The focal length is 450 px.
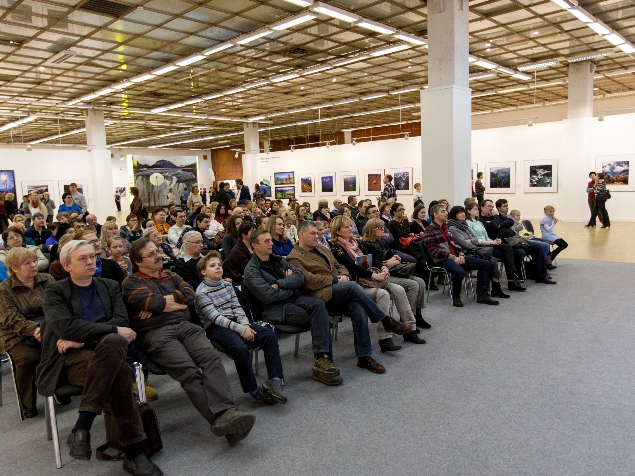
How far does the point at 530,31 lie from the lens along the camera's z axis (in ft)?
35.4

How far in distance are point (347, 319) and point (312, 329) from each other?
1860 mm

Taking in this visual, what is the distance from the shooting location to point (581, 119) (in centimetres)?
1448

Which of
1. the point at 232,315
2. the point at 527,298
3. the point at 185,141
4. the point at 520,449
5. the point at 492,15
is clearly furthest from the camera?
the point at 185,141

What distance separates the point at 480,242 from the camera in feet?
21.9

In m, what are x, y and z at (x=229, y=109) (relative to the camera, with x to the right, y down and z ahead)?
(-3.74, -5.50, 19.40)

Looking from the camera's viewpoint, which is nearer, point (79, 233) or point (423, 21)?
point (79, 233)

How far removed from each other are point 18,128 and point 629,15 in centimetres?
2573

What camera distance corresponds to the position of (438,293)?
21.7ft

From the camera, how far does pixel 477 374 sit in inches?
148

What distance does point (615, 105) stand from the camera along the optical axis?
20.0 m

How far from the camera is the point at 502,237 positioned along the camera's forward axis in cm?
703

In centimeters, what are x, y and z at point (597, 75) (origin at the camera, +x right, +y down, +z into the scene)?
(967, -562, 1543)

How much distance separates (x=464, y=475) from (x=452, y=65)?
730 cm

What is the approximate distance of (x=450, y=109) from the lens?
26.3ft

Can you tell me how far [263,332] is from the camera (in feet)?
11.3

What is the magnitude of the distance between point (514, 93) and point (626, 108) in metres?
4.16

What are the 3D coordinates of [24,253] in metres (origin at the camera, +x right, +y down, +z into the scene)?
(-2.19, 0.11, 3.44)

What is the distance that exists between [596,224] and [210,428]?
49.6 feet

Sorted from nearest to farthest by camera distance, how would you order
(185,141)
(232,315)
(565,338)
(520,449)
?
(520,449), (232,315), (565,338), (185,141)

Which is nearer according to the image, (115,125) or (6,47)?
(6,47)

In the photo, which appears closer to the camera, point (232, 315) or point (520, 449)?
point (520, 449)

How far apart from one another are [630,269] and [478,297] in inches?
137
